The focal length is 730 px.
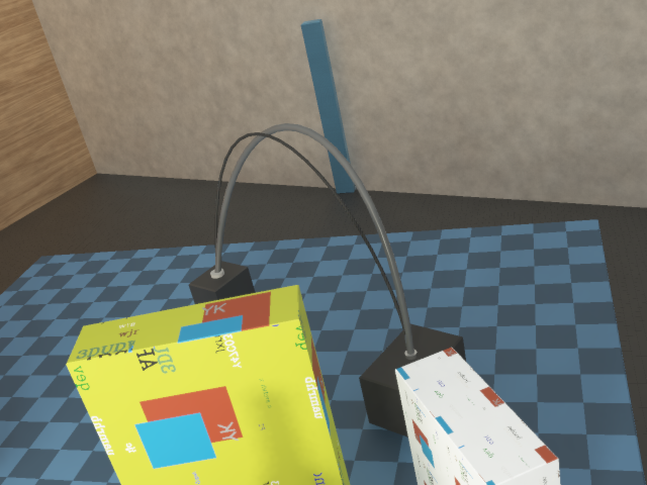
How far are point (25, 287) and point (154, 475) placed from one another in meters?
0.93

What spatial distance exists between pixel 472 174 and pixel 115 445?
2331mm

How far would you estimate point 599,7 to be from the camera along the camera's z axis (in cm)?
226.8

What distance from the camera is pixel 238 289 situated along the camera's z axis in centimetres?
106.5

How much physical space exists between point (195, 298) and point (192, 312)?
453mm

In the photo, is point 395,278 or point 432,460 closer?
point 432,460

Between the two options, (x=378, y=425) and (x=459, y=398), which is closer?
(x=459, y=398)

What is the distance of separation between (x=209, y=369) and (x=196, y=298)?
1.563 feet

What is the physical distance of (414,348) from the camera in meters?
0.91

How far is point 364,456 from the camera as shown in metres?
0.87

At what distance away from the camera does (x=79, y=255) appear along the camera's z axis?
1542 millimetres

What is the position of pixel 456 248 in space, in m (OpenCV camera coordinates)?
(0.227, 0.010, 1.252)

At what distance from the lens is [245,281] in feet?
3.52

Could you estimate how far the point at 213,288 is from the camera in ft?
3.40

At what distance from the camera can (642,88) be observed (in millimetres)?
2325

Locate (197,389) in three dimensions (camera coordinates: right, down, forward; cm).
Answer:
(-10.6, 12.4, 61.1)

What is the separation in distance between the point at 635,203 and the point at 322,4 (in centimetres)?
134.1

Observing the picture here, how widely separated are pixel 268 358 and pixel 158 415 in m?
0.11

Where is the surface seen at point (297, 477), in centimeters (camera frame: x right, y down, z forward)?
(-2.4, 21.5, 66.3)

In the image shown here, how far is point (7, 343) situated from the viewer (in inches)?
50.23
